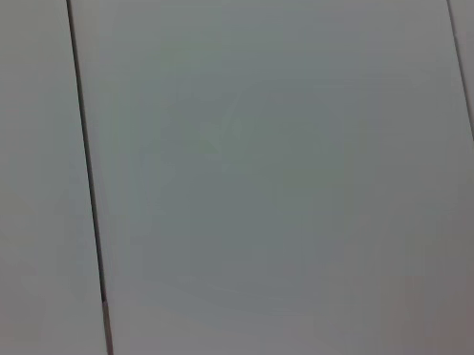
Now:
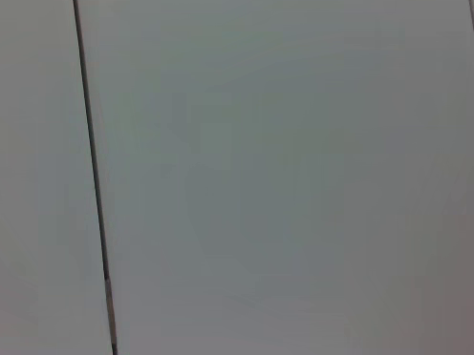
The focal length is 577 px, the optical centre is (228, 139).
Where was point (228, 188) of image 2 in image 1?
[221, 211]
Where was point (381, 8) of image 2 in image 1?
[366, 36]
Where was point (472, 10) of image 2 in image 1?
[454, 37]
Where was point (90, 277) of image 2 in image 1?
[88, 300]
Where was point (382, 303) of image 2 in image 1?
[373, 322]
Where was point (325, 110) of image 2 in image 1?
[314, 134]
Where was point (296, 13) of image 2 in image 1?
[285, 43]
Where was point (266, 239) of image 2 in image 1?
[258, 260]
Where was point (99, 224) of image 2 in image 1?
[97, 249]
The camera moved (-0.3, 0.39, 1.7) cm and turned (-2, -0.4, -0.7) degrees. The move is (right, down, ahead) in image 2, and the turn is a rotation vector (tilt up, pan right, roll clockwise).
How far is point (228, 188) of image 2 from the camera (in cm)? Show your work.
Same point in image 1: (221, 211)
Lens distortion: small
With the camera's turn undone = (221, 211) rotated by (2, 0.4, 0.7) degrees = (224, 191)
Disparity in x = 224 - 228 = -4 px, too small to triangulate
Depth ≈ 43.8 cm
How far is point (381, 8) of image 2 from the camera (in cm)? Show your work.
Same point in image 1: (366, 36)
Lens distortion: small
With the camera's turn undone = (366, 36) rotated by (2, 0.4, 0.7) degrees = (373, 17)
Disparity in y = 17 - 8 = 9 px, too small to triangulate
Depth ≈ 50.0 cm
